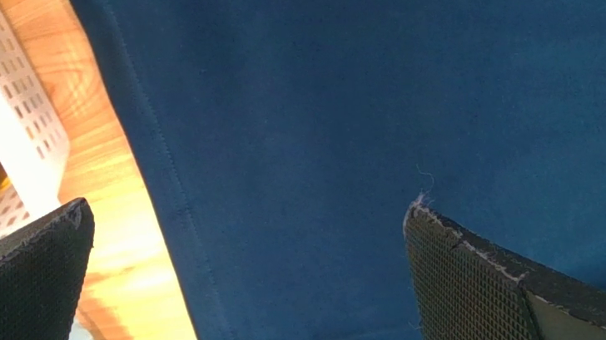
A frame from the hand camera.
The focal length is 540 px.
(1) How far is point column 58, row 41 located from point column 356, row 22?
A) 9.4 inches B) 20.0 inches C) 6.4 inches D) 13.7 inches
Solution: C
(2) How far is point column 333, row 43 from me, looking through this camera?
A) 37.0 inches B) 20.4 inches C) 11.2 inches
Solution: C
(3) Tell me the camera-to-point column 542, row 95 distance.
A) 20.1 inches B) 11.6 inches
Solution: B
